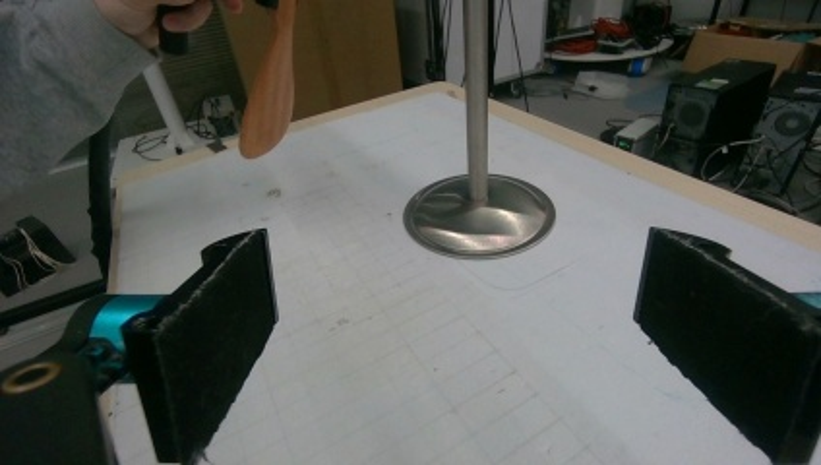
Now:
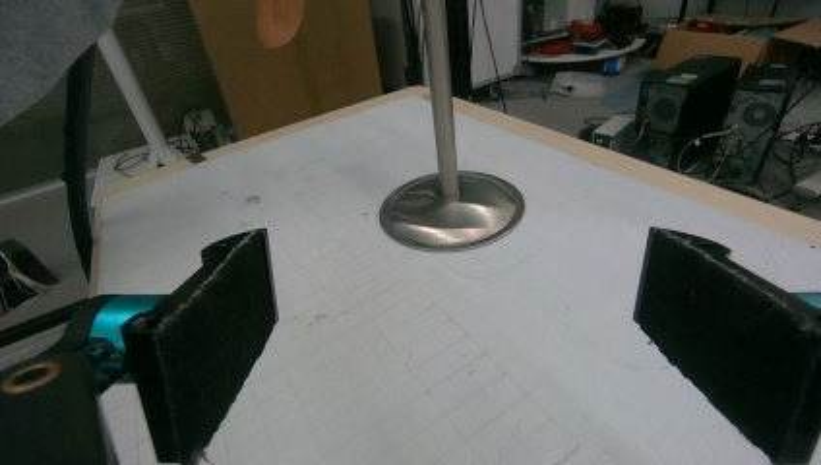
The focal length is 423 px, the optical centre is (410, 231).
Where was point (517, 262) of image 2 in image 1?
[548, 274]
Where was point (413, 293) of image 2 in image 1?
[439, 302]
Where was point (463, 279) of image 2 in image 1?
[491, 290]
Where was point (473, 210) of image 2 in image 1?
[502, 216]
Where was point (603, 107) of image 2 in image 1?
[626, 109]
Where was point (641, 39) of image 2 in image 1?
[669, 40]
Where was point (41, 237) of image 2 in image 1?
[60, 215]
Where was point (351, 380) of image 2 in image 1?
[374, 392]
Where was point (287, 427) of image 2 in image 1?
[308, 438]
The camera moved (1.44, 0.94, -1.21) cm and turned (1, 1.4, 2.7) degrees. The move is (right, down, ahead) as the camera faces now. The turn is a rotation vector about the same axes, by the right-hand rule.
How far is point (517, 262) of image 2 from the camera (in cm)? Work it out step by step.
Same point in image 1: (548, 274)
Lens distortion: small
With the camera's turn undone = (548, 274) rotated by (-1, -1.4, -2.7) degrees = (539, 275)
Parallax in x = 539 - 517 = 22 px
Pixels from centre = 539 - 410 = 129 px
Depth = (focal length * move right - pixels from centre * move ahead) / parallax = (423 * 1.44 - 129 * (-1.21)) / 22 = (609.12 - (-156.09)) / 22 = 765.21 / 22 = 34.8 cm
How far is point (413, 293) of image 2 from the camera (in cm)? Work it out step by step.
Same point in image 1: (439, 302)
Lens distortion: small
With the camera's turn undone = (439, 302) rotated by (-1, -1.4, -2.7) degrees = (432, 308)
Parallax in x = 432 - 413 = 19 px
Pixels from centre = 432 - 410 = 22 px
Depth = (focal length * move right - pixels from centre * move ahead) / parallax = (423 * 1.44 - 22 * (-1.21)) / 19 = (609.12 - (-26.62)) / 19 = 635.74 / 19 = 33.5 cm
